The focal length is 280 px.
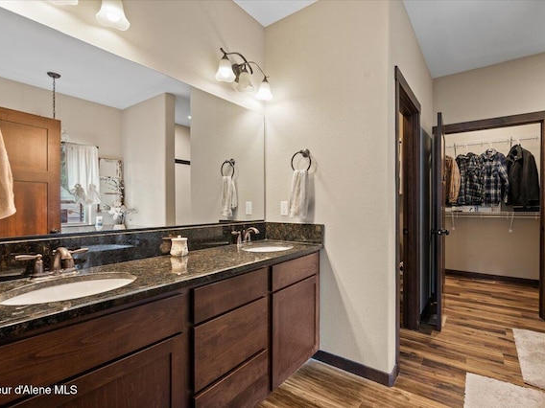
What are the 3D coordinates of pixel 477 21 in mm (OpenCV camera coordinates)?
(1811, -1613, 2424)

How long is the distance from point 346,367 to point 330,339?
0.68ft

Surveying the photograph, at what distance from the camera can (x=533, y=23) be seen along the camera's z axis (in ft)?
8.00

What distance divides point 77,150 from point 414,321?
2923mm

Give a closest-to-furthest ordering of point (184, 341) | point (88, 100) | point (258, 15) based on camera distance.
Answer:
1. point (184, 341)
2. point (88, 100)
3. point (258, 15)

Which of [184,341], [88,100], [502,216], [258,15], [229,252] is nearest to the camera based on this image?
[184,341]

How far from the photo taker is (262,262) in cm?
156

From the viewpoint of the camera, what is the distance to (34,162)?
1.32 metres

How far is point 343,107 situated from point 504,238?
3773mm

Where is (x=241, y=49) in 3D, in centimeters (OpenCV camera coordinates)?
(-24, -123, 227)

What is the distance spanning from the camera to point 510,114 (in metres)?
3.08

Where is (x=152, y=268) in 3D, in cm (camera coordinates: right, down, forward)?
(-58, 31, 140)

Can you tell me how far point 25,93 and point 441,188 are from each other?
9.80ft

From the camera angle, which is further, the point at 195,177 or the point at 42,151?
the point at 195,177

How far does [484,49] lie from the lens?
9.42 ft

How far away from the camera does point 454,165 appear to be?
133 inches

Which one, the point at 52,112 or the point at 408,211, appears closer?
the point at 52,112

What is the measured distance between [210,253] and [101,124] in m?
0.94

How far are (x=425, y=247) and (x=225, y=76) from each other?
270 centimetres

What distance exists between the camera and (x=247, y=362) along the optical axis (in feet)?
4.88

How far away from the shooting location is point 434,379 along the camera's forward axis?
1.88m

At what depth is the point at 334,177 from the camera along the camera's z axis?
6.78 ft

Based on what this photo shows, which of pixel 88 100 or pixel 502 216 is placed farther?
pixel 502 216
